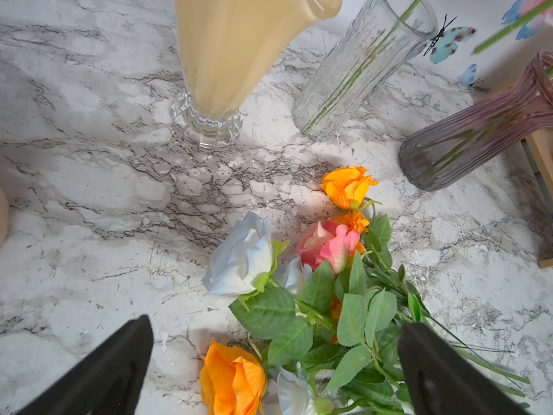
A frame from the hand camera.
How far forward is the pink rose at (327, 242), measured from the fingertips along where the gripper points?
0.159 m
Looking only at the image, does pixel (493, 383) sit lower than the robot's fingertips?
yep
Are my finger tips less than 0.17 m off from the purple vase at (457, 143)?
nope
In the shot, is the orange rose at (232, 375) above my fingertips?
nope
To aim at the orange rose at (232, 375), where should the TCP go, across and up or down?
left by 0.036 m and down by 0.153 m
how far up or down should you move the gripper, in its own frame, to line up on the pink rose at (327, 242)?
down by 0.090 m
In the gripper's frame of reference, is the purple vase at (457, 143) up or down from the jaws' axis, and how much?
down by 0.039 m
